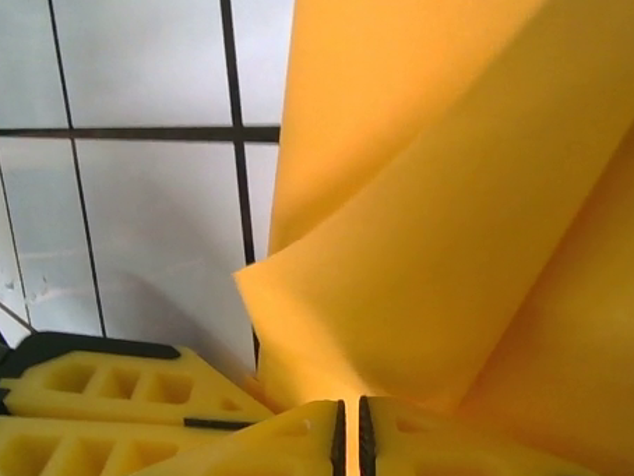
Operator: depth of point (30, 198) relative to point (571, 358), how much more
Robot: About 17.3 centimetres
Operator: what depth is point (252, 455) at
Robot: About 7.2 centimetres
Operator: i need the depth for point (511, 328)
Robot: About 7.7 centimetres
